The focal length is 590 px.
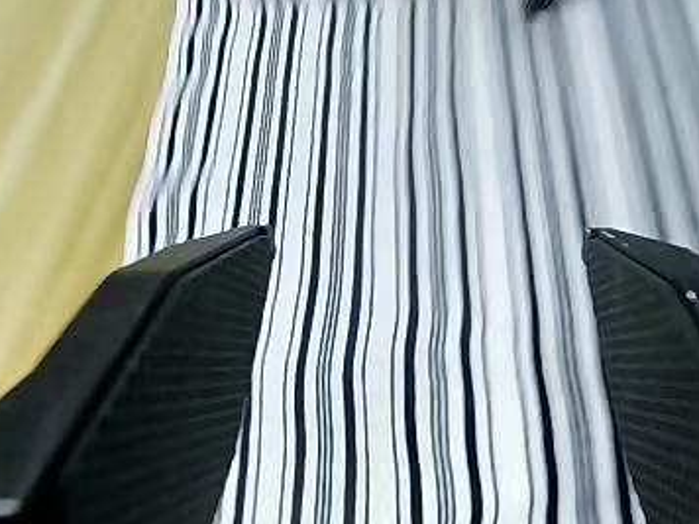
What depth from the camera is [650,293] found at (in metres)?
0.071

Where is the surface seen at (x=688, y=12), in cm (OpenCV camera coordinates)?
(10.2, -7.6, 16.2)

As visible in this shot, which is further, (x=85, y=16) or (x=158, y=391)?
(x=85, y=16)

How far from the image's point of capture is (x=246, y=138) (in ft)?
0.775

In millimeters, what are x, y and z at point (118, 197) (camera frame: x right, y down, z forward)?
(-91, -27, 257)

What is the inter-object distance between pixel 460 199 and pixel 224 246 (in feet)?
0.348

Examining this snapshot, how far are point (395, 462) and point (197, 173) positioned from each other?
13.8 centimetres

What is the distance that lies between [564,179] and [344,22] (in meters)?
0.121

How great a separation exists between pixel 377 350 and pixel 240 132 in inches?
4.40

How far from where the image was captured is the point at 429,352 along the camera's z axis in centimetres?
16.6

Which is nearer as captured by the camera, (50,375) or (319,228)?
(50,375)

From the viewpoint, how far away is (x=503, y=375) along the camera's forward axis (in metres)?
0.153

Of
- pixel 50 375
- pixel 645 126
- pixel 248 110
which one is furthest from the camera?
pixel 248 110

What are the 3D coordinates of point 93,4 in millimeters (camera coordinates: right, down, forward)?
(-134, -137, 331)

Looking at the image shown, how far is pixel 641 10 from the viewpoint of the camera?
0.171 m

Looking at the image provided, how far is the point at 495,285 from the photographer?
16.2 cm

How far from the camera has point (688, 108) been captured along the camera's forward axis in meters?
0.152

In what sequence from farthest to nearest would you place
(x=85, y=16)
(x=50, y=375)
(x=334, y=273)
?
(x=85, y=16) → (x=334, y=273) → (x=50, y=375)

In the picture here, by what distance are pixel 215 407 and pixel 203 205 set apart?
16.0 centimetres

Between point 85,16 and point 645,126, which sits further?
point 85,16

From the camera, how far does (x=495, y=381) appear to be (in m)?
0.153

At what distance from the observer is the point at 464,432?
0.502 ft

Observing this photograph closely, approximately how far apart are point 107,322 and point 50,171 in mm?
244
